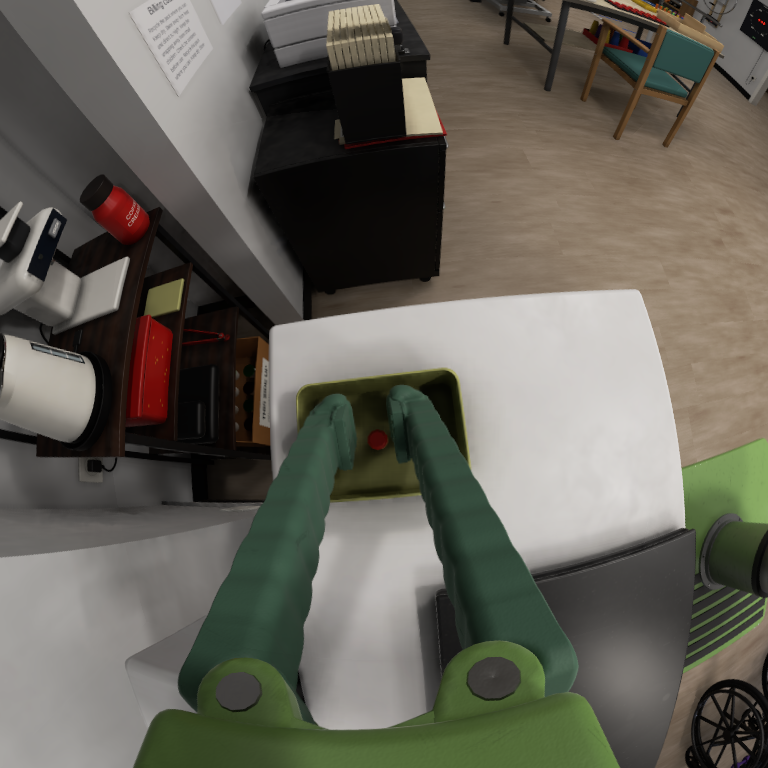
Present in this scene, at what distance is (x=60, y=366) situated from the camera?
37.7 cm

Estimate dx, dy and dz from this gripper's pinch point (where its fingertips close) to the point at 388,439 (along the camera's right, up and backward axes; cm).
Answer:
(1.2, -1.6, -2.6)

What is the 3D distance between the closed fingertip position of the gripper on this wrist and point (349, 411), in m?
0.018

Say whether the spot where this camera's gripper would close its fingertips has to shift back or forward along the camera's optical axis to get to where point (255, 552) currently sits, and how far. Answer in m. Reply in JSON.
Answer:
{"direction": "back", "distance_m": 0.142}

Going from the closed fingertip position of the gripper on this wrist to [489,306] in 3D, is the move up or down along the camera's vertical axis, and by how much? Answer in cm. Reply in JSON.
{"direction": "up", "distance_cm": 8.9}

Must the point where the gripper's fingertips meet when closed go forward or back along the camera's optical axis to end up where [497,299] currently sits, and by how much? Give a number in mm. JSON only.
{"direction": "forward", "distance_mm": 46}

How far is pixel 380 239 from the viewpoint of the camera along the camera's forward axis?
3.304 ft

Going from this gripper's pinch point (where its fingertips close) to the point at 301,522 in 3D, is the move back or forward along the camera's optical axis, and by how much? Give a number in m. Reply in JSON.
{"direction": "back", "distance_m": 0.123}

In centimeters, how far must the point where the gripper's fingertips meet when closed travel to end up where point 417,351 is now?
7.4

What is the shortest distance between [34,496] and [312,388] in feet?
2.593

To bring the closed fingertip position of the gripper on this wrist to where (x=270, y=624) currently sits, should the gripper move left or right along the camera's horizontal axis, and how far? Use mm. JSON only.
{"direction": "left", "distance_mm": 18}

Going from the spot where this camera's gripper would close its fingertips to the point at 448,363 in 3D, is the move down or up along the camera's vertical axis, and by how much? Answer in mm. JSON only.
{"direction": "up", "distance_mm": 41}

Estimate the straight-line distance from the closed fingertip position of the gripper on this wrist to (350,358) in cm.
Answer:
6.7

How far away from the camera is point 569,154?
56.46 inches

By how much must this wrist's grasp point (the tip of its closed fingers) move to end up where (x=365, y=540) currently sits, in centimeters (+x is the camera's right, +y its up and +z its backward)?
(-0.5, -9.1, -1.1)

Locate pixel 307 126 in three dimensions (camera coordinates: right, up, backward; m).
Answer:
(-0.198, 0.667, -0.727)

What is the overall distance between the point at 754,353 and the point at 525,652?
2.142m

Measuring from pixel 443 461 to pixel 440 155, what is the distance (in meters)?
0.807

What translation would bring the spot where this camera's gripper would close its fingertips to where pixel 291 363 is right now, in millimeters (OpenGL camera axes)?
(-68, 42, -51)

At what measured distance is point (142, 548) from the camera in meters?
0.338
